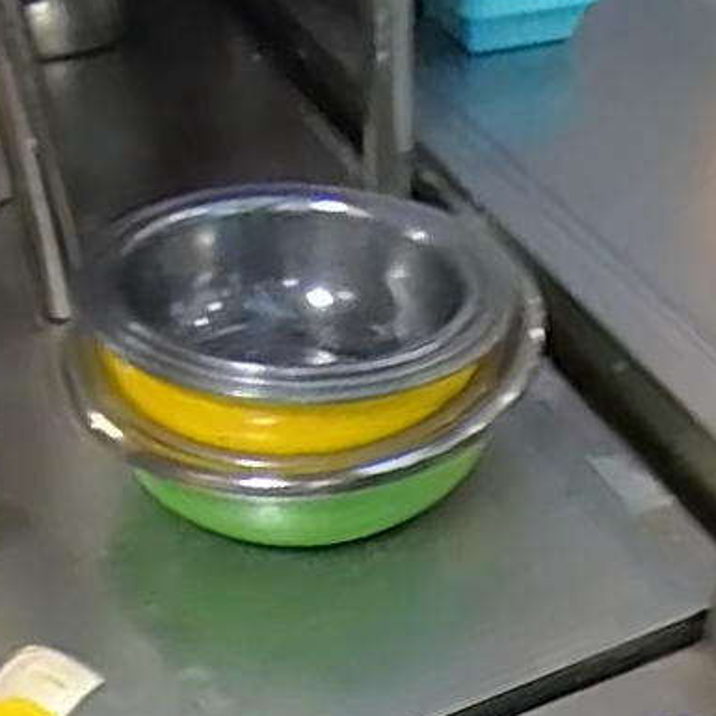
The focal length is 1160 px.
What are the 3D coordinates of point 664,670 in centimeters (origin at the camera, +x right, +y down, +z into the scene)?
(16.6, 17.0, 62.3)

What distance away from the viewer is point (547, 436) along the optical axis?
29.13 inches

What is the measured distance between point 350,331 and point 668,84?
0.758 metres

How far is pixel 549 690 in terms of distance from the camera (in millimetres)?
601

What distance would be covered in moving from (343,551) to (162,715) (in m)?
0.139

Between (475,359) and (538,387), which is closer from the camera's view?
(475,359)

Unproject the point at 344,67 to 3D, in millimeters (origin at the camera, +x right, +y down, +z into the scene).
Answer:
(-14, -292, 1192)

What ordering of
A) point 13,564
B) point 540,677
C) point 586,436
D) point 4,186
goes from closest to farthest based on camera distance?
point 540,677 → point 13,564 → point 586,436 → point 4,186

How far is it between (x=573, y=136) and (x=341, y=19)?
0.253 metres

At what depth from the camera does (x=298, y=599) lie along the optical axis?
64.2 centimetres

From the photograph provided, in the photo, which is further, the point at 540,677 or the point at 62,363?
the point at 62,363

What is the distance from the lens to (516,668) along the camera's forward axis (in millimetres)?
604

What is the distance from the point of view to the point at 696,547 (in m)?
0.654

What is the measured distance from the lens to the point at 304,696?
1.946 feet

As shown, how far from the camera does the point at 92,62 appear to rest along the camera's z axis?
1164 millimetres

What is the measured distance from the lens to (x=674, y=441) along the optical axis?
2.353 ft

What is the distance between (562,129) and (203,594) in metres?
0.659

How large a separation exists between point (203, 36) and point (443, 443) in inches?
27.55

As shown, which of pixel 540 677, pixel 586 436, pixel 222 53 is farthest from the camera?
pixel 222 53

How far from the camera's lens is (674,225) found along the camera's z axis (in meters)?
1.438

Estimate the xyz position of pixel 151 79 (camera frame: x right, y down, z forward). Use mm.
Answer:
(-210, -282, 1190)

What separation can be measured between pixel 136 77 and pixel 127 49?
0.120 feet
